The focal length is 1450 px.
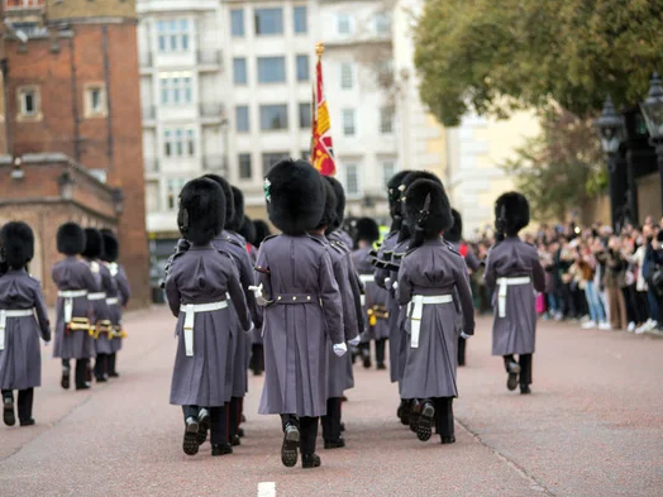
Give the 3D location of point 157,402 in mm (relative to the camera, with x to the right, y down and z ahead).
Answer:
(-1977, 1754, 16447)

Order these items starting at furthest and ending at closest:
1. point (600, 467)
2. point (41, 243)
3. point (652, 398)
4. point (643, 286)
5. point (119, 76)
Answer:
point (119, 76) > point (41, 243) > point (643, 286) > point (652, 398) > point (600, 467)

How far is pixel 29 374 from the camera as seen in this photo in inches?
569

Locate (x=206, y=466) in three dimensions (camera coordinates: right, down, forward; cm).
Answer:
(-94, 164, 1090)

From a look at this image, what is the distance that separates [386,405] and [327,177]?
8.66ft

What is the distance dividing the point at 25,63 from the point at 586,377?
148ft

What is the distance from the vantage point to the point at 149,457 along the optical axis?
37.7ft

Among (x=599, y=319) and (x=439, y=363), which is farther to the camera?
(x=599, y=319)

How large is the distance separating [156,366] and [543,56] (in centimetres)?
1132

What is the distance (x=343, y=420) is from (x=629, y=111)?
23.3 m

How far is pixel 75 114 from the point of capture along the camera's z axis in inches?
2380

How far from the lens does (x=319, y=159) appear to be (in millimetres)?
17969

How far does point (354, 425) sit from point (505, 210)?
3.88m

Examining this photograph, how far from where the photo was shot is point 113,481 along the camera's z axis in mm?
10217

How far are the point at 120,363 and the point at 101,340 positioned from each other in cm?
436

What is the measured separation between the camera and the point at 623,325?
27.6 meters

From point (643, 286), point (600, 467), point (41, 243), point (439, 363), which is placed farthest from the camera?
point (41, 243)

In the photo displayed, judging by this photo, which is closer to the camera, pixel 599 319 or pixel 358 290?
pixel 358 290

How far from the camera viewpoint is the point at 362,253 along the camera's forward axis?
2029 cm

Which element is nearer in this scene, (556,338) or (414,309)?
(414,309)

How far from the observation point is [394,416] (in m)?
13.9

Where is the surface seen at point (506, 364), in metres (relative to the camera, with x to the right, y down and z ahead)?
(1.89, 1.25, 15.62)

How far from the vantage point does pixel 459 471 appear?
32.9 ft
